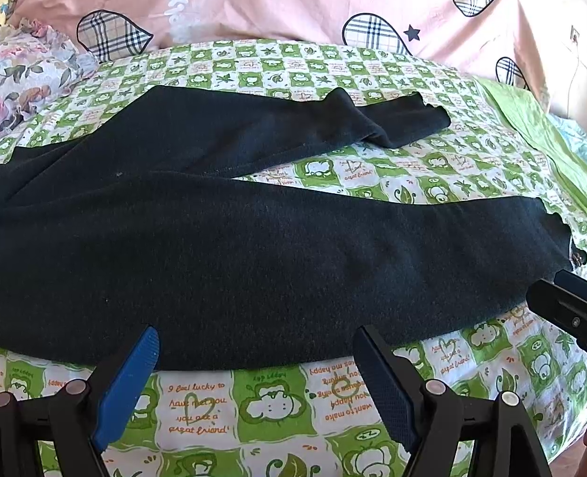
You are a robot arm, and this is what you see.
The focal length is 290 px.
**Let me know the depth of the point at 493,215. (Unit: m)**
About 0.236 m.

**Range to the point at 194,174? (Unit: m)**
0.243 m, roughly.

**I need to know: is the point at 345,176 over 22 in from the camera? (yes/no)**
No

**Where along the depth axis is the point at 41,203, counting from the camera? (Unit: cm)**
Looks like 19.6 cm.

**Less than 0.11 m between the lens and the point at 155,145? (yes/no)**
No

